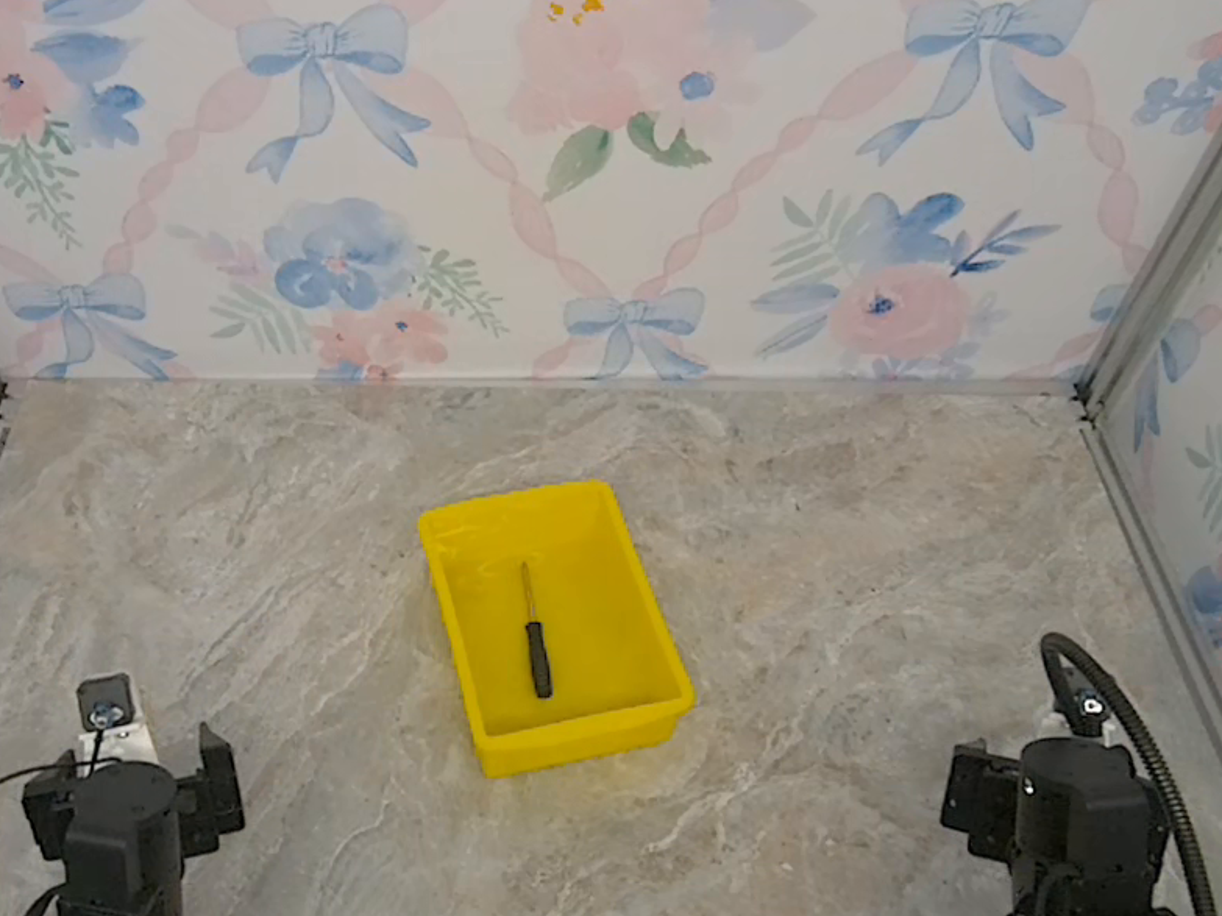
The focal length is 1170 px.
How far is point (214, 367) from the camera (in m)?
1.238
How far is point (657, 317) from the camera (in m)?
1.198
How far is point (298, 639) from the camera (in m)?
1.035
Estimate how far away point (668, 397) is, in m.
1.220
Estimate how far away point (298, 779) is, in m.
0.950
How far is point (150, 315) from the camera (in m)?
1.198
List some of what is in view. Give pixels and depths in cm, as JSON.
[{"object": "black screwdriver", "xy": [536, 628], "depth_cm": 102.9}, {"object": "yellow plastic bin", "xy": [621, 679], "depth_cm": 98.8}]
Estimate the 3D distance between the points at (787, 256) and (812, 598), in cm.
33.8
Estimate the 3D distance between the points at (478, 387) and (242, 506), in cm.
27.7
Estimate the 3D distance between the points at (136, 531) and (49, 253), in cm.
28.6
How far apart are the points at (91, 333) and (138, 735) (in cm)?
59.3
